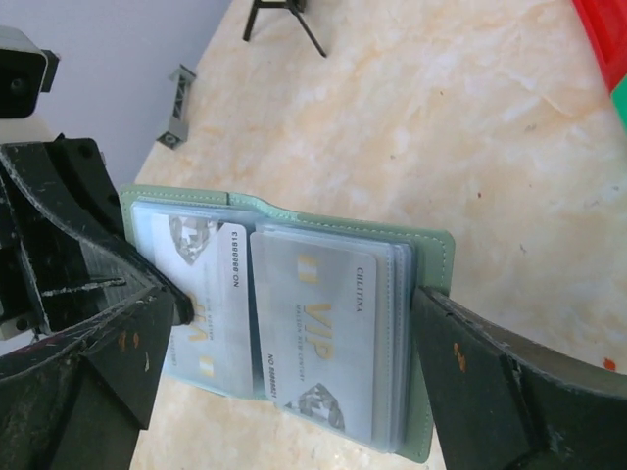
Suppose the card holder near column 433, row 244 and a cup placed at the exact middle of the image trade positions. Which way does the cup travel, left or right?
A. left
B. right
B
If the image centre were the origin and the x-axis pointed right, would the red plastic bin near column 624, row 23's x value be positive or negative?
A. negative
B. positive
B
